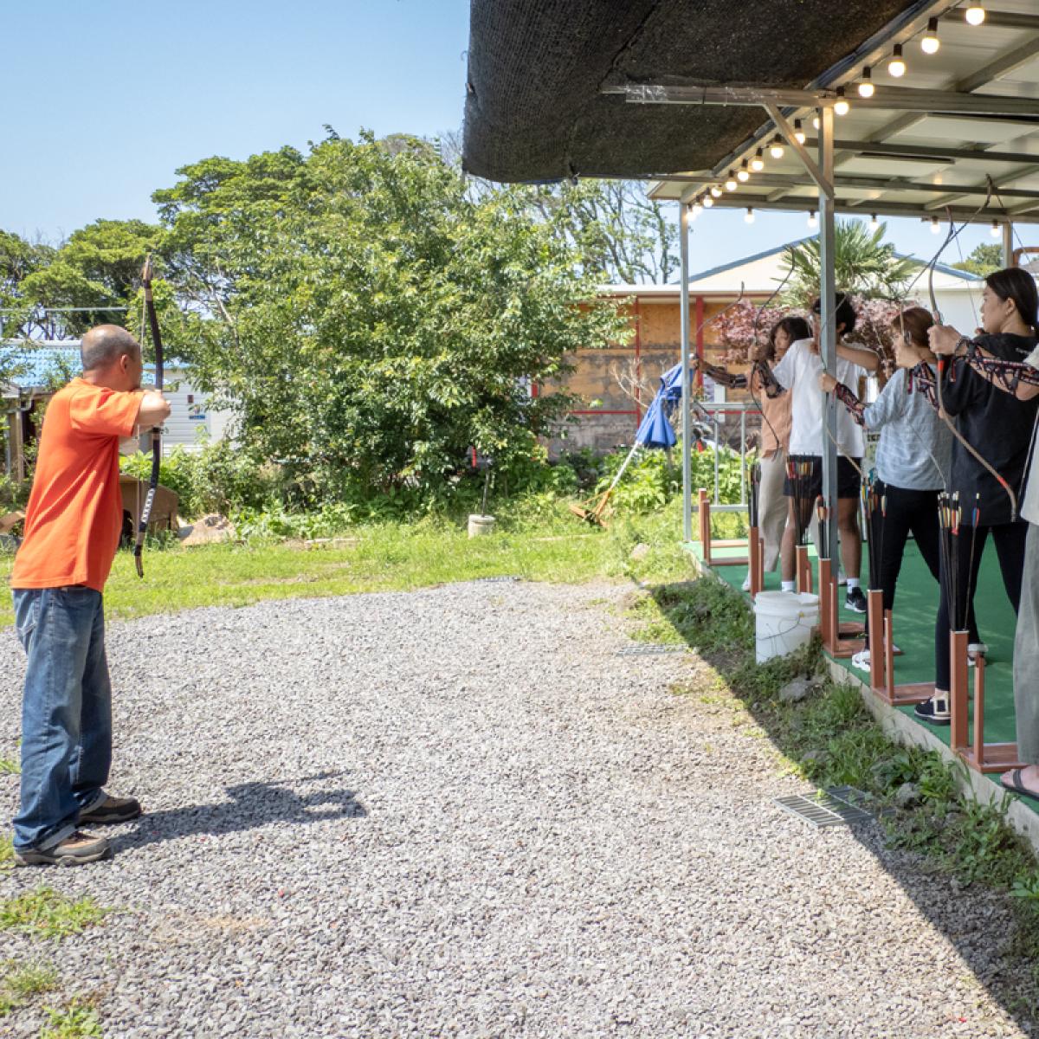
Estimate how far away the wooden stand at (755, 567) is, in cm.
575.8
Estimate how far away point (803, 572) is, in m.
5.113
